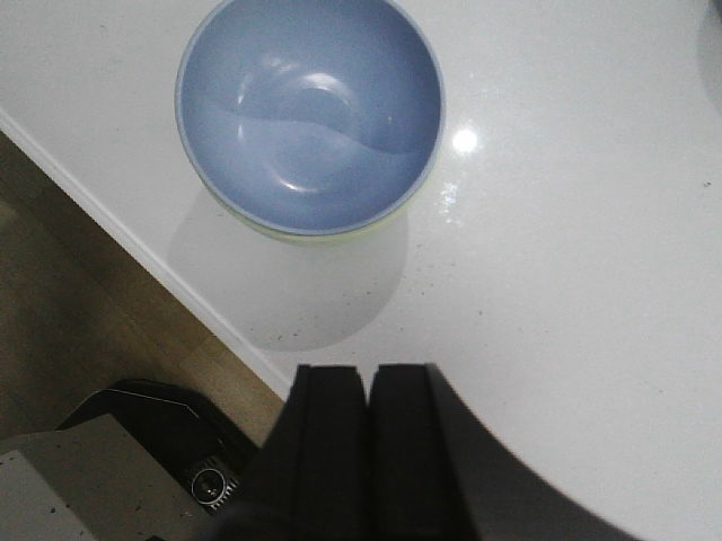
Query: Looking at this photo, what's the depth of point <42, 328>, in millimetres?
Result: Estimated at 1013 millimetres.
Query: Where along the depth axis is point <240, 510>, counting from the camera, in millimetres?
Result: Roughly 75 millimetres.
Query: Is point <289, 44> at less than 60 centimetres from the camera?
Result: Yes
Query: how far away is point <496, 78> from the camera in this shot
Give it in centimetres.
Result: Looks like 37.7 centimetres.
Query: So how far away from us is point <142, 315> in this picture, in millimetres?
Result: About 1022 millimetres.
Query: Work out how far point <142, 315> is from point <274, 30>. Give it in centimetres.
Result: roughly 82.9 centimetres
